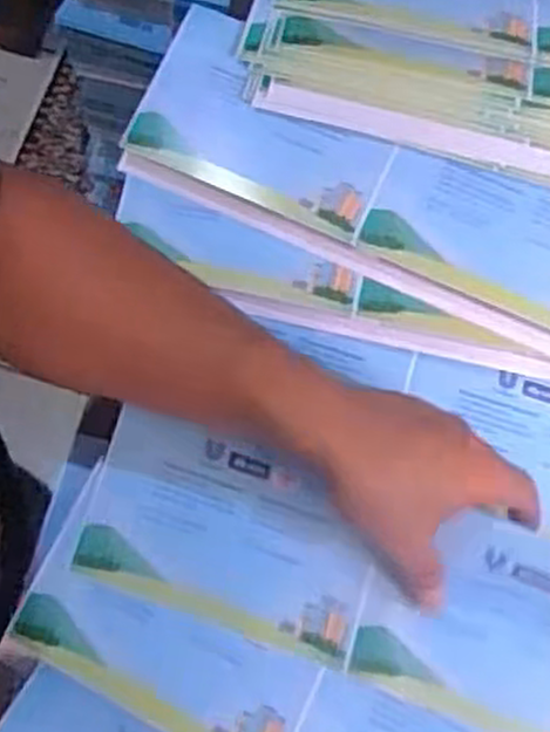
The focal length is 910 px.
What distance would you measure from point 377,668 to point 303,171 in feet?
0.896

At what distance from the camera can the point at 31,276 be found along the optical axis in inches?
16.48

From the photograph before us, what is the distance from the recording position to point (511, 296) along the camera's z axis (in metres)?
0.526

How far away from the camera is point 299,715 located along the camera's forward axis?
0.494 metres

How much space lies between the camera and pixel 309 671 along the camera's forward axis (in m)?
0.499

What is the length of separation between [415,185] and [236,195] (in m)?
0.105

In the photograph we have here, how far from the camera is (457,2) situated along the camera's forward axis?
54.3 centimetres

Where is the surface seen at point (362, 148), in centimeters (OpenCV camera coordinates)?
(5.2, -12.9, 53.5)

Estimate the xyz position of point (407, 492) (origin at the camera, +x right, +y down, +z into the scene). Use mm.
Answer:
(60, 57, 441)

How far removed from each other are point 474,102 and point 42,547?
357 mm

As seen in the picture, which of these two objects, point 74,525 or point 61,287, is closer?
point 61,287

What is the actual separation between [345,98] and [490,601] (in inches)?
11.41

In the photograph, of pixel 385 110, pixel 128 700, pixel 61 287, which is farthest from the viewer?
pixel 385 110

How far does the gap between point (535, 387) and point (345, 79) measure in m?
0.215

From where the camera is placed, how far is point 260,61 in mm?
544

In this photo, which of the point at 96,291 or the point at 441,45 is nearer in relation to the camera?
the point at 96,291

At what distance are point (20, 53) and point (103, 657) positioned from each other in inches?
55.70

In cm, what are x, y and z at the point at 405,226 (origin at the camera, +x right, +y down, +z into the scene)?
(7.5, -8.1, 53.1)

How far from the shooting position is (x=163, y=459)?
20.26 inches

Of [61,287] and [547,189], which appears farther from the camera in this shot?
[547,189]

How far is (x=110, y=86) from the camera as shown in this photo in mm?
1059

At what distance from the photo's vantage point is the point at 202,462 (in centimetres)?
51.6

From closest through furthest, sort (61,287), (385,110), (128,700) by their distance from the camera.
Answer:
(61,287), (128,700), (385,110)
